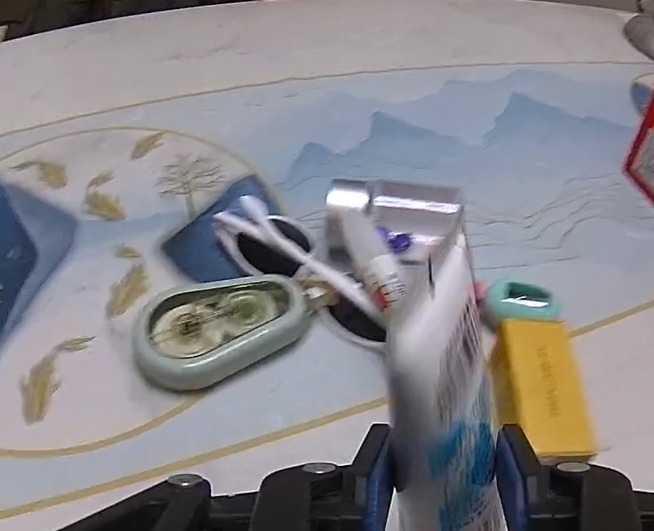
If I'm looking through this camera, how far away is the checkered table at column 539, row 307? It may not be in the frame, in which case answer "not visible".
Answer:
not visible
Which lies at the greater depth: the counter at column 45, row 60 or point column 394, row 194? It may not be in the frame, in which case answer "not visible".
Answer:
the counter at column 45, row 60
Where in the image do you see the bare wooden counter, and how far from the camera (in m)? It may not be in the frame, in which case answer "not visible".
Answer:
not visible
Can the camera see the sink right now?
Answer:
no
